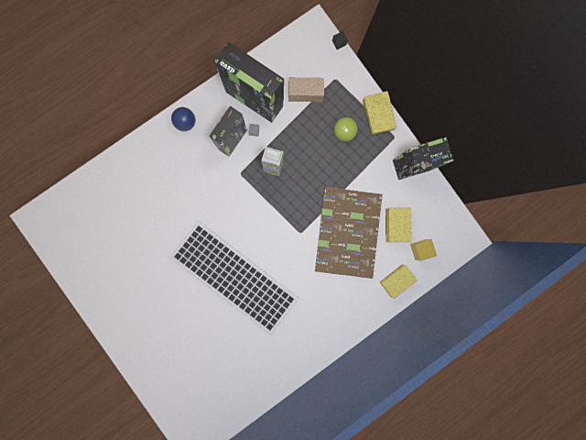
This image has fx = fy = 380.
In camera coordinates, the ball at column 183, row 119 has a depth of 104.1 cm.
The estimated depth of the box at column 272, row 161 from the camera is 93.8 cm.
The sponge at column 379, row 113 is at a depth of 109.8 cm.
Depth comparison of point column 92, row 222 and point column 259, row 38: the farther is point column 259, row 38.
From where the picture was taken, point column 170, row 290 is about 108.5 cm away.
